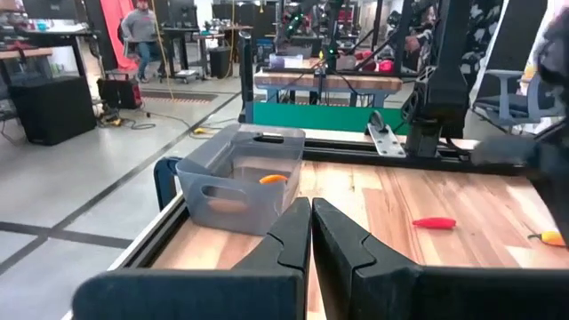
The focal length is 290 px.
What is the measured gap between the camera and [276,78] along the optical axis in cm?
153.2

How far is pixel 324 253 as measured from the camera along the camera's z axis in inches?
3.25

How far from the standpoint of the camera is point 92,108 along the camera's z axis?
3291mm

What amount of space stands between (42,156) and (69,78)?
0.920 meters

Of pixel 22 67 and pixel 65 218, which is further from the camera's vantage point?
pixel 22 67

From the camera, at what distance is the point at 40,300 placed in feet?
4.117

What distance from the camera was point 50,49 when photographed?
3145mm

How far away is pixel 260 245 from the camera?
0.225 feet

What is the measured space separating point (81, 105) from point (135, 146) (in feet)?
3.071

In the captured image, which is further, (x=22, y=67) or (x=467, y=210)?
(x=22, y=67)

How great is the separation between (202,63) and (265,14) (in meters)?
1.541

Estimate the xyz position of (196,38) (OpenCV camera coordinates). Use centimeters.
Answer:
(-164.1, -227.3, 526.2)

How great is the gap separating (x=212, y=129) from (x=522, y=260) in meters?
3.189

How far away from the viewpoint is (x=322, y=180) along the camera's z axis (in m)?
0.498

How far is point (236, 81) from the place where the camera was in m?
5.452

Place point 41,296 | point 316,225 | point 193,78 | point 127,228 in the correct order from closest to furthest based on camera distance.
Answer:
point 316,225 < point 41,296 < point 127,228 < point 193,78

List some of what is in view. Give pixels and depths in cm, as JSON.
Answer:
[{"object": "grey bin", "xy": [236, 182], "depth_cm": 33.0}, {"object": "red pepper", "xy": [434, 222], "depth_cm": 38.0}]

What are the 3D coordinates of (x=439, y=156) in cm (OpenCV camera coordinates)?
(29.0, -1.0, 54.2)
